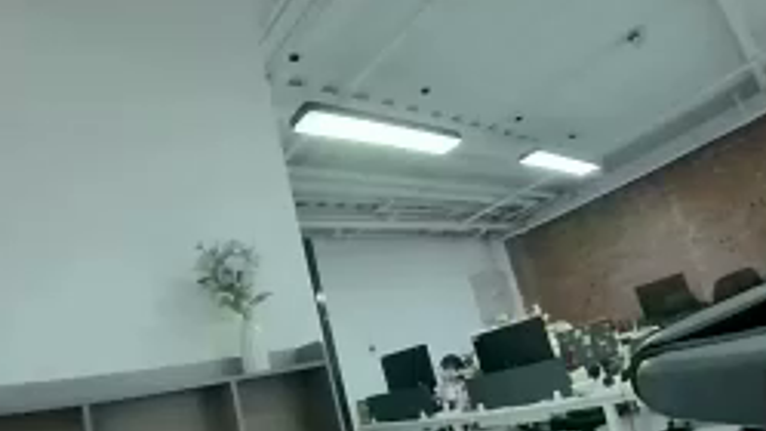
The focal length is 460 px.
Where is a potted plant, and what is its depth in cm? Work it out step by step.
Position in the image: (229, 266)
Opposite edges: (221, 245), (255, 370)
Apparent size = √((255 − 221)² + (370 − 245)²) = 130 px
True size ≈ 31.5 cm
Distance from the camera = focal length × true size / apparent size = 460 × 31.5 / 130 = 111.5 cm
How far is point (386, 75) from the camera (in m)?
2.826
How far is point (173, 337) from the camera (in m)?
1.111
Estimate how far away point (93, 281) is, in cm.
104.3
